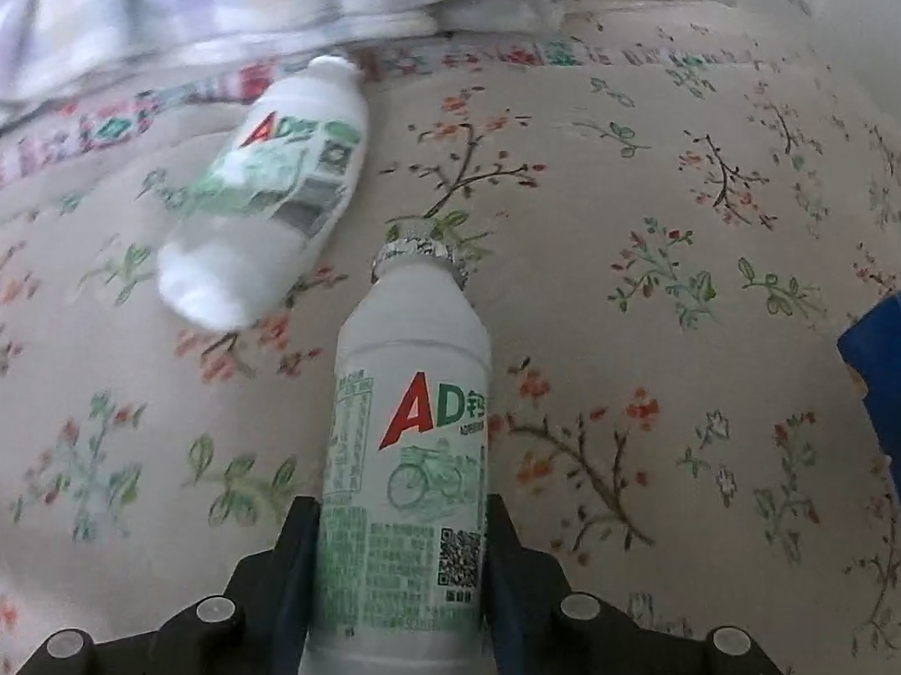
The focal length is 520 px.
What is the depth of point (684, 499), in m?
0.133
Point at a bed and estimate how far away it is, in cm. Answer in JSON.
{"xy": [709, 234], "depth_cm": 17.2}
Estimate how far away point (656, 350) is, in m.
0.152
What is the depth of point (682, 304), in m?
0.159
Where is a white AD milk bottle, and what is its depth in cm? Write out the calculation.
Pixel: (407, 452)
Opposite edges: (322, 490), (486, 508)
Size in pixels = sqrt((486 - 322)^2 + (508 - 490)^2) = 165 px
Real size ≈ 3.3 cm
Distance from the camera = focal length * real size / size in pixels = 520 * 3.3 / 165 = 10.4 cm
